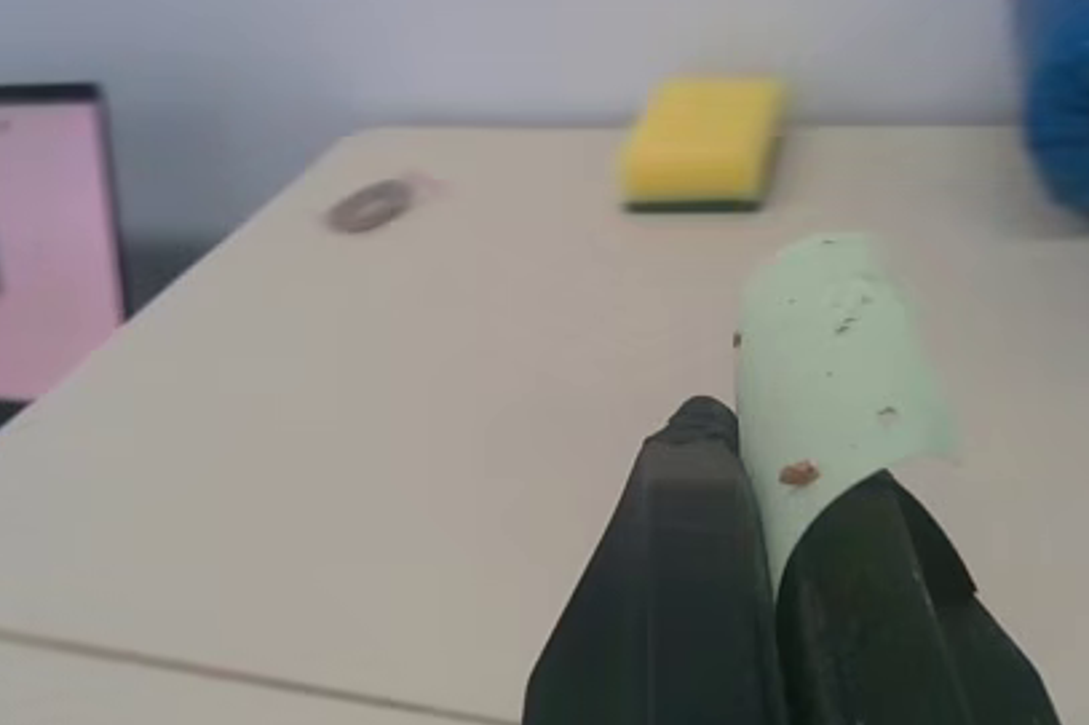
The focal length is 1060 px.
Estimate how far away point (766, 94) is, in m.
0.529
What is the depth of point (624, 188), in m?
0.502
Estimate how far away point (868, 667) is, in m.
0.061
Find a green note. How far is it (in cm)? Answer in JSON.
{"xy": [841, 386], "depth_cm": 8.1}
